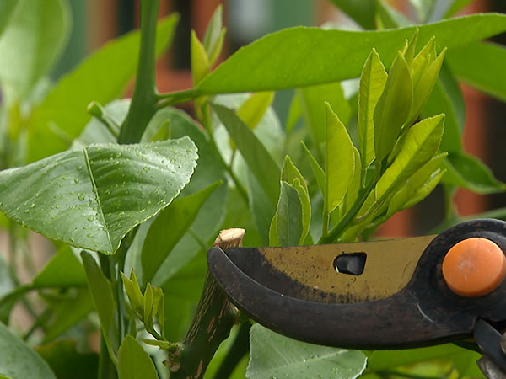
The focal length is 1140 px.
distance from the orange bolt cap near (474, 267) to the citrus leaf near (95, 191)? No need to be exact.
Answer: 103 millimetres
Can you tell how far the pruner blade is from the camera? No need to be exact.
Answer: 315 millimetres
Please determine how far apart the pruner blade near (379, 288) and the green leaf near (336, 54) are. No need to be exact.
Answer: 75 millimetres
